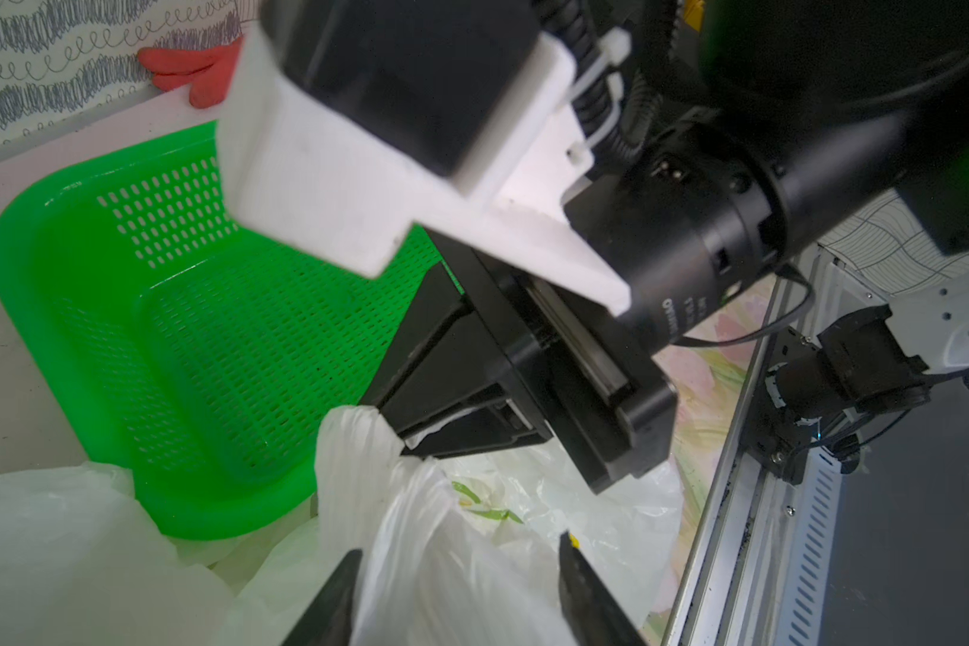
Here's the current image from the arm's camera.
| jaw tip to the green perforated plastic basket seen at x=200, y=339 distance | 0.33 m |
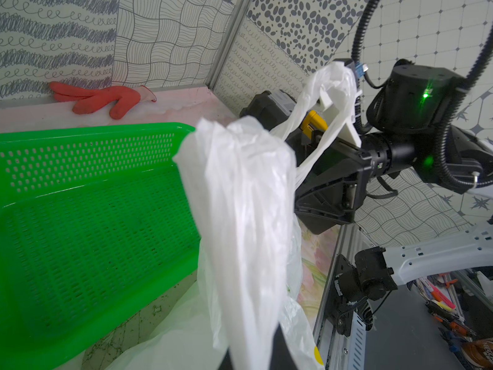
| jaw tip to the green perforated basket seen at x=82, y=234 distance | 0.36 m |
